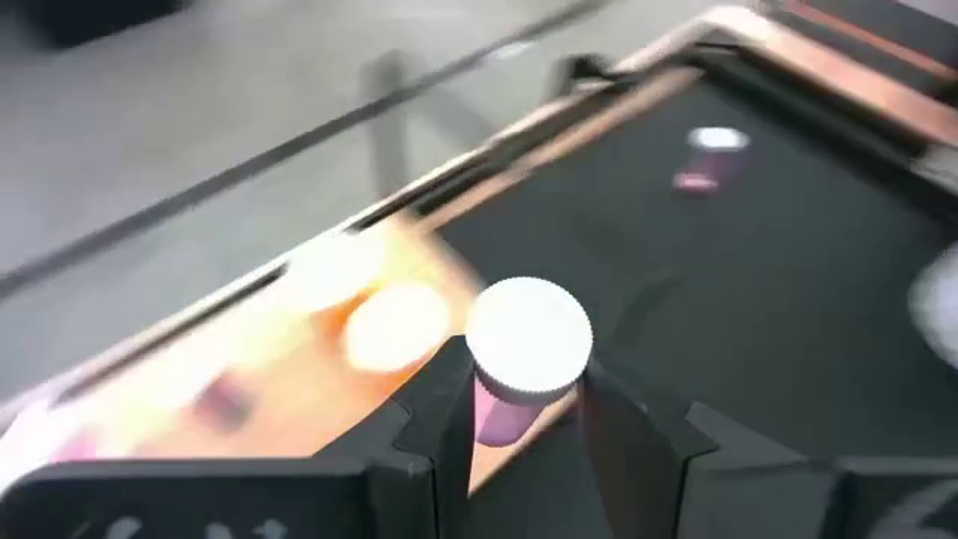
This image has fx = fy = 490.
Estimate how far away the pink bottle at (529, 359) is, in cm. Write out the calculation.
Physical size ≈ 2.2 cm
Opposite edges: (475, 365), (590, 354)
Size in pixels = √((590 - 475)² + (365 - 354)²) = 116 px
Depth = focal length × physical size / size in pixels = 490 × 2.2 / 116 = 9.3 cm
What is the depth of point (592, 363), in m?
0.091
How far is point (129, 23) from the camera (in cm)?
205.1
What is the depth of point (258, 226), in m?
1.493
